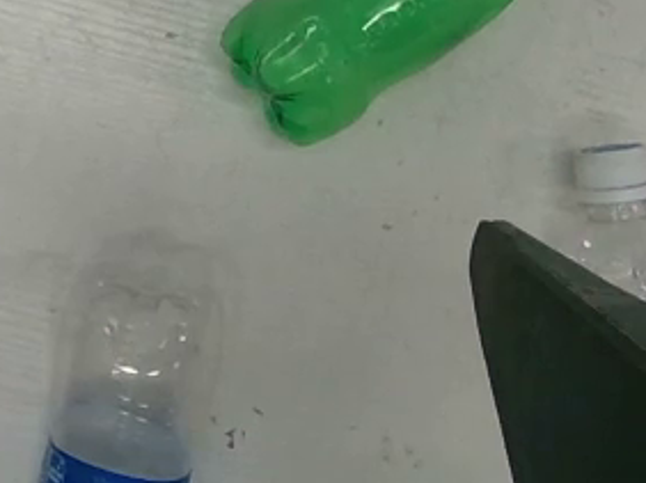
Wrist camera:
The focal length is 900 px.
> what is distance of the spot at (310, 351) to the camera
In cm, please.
40 centimetres.
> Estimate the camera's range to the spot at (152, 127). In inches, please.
15 inches.
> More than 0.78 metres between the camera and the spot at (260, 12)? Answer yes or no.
No.
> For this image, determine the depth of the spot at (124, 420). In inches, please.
14 inches.
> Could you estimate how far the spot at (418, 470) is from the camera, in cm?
42 centimetres.
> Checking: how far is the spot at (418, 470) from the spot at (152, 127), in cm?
19 centimetres.
